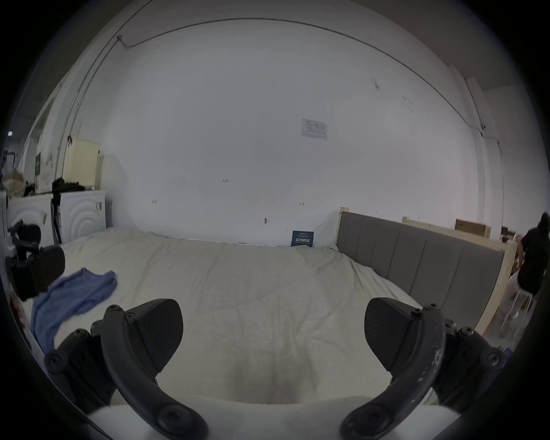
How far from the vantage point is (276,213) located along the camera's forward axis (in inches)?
49.03

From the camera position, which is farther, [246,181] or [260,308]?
[246,181]

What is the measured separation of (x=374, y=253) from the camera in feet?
2.381

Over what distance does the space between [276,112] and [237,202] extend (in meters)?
0.798

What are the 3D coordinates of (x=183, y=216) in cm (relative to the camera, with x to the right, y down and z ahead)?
(-74.1, -2.8, 117.8)

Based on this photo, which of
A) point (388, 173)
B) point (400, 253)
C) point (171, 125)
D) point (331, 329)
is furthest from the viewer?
point (388, 173)

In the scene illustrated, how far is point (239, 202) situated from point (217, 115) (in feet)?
2.486

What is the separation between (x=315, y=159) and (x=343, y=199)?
1.314 feet

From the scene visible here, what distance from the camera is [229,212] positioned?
47.66 inches

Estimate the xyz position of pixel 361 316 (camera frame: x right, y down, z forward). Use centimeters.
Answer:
(28.1, 31.2, 41.9)

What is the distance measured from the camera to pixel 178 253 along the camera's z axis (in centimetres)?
78.4

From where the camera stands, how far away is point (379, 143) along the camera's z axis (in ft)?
4.061

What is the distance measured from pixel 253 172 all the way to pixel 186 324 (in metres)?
1.069

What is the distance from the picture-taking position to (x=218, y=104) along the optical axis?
107.8 centimetres

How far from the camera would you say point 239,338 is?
334 mm

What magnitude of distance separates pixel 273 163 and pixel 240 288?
0.936 metres

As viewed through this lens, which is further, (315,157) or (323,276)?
(315,157)

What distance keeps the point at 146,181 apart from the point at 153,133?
44.6cm

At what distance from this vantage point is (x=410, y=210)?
135.9 cm

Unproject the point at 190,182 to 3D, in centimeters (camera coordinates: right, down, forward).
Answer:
(-66.9, -30.3, 115.1)

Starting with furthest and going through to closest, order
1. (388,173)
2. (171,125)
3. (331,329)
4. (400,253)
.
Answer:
(388,173) > (171,125) > (400,253) > (331,329)

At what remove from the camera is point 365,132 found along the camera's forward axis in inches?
47.77

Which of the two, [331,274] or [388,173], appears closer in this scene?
[331,274]
